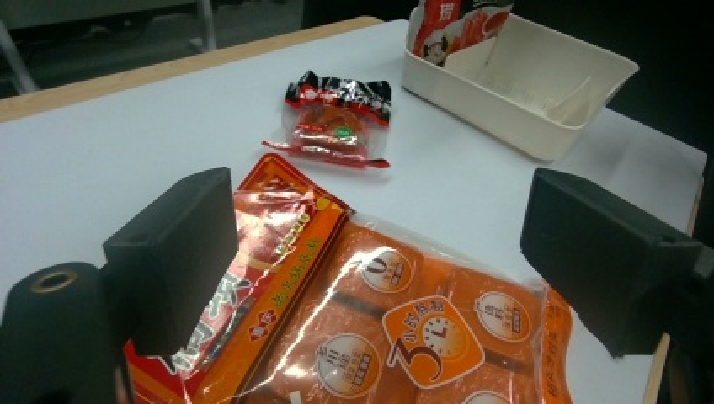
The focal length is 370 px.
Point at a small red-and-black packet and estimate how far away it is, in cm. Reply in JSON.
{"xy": [337, 118], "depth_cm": 36.4}
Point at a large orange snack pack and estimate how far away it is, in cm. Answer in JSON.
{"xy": [362, 322], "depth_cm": 21.7}
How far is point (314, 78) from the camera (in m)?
0.424
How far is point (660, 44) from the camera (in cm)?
51.4
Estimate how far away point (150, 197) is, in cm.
28.5
